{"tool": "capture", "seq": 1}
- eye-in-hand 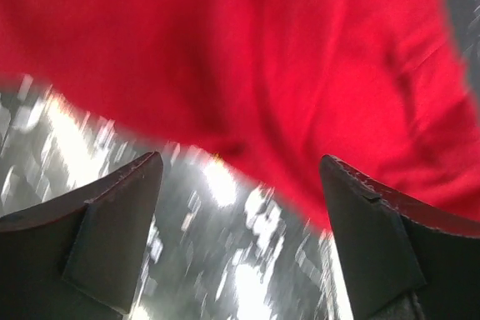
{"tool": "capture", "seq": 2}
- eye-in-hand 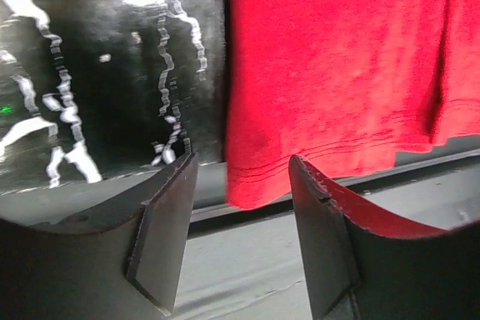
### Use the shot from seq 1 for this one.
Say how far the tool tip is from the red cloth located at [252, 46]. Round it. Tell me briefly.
My estimate: 11 cm.

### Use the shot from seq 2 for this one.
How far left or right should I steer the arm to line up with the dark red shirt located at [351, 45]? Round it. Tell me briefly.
Probably 6 cm to the right.

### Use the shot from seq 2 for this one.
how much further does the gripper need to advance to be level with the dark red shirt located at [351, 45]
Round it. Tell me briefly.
The dark red shirt located at [351, 45]: 5 cm.

